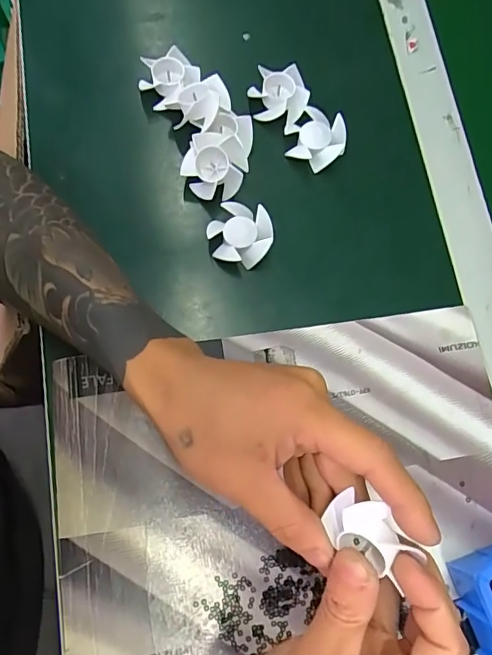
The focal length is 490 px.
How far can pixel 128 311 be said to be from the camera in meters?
0.260

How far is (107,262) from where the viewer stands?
0.933ft

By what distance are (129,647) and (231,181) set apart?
30.8 centimetres

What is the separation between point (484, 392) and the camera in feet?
1.107

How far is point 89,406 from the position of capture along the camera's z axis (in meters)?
0.313

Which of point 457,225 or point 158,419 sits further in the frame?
point 457,225

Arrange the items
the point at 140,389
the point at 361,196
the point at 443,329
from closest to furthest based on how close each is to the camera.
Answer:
the point at 140,389 → the point at 443,329 → the point at 361,196

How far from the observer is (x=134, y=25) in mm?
400

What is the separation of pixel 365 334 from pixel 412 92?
8.51 inches

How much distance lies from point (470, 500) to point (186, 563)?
0.188 metres

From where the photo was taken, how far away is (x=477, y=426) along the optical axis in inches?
13.00

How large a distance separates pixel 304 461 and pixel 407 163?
0.266 meters

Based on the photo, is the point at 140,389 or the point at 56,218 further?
the point at 56,218

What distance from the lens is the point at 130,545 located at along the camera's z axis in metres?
0.293

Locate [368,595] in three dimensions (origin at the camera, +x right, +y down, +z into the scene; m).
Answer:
(0.052, 0.113, 0.201)

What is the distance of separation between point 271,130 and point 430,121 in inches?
5.25

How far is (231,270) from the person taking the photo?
353 millimetres

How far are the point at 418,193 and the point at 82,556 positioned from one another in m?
0.350

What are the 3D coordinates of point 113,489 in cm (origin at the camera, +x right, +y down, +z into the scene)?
(-8.2, 10.1, 30.1)

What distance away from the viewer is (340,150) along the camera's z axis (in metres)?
0.369

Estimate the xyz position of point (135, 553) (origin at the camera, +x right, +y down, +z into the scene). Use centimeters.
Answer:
(-6.7, 13.8, 29.3)

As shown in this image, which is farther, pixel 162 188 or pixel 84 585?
pixel 162 188

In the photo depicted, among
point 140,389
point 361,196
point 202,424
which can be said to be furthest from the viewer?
point 361,196
